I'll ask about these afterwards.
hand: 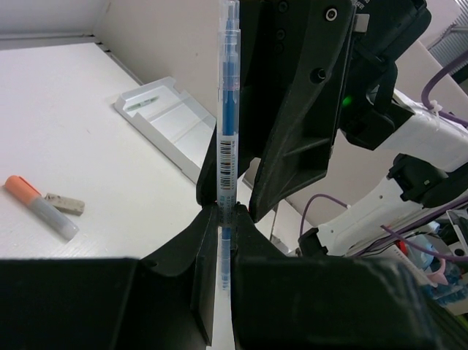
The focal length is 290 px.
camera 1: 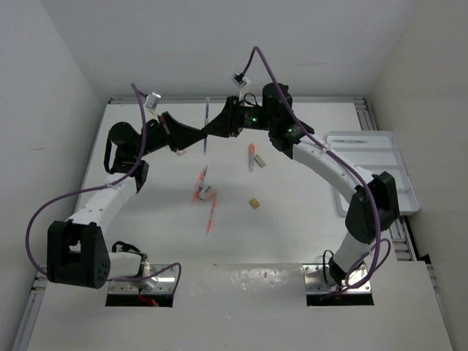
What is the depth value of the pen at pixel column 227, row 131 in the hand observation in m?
Approximately 0.125 metres
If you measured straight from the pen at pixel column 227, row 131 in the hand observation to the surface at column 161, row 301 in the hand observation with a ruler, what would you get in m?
Approximately 0.087 metres
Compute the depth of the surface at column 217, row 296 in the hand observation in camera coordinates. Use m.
Approximately 0.112 metres
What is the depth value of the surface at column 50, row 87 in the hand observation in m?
Approximately 0.561 metres
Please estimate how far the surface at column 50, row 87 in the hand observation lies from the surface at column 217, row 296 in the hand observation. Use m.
Approximately 0.617 metres
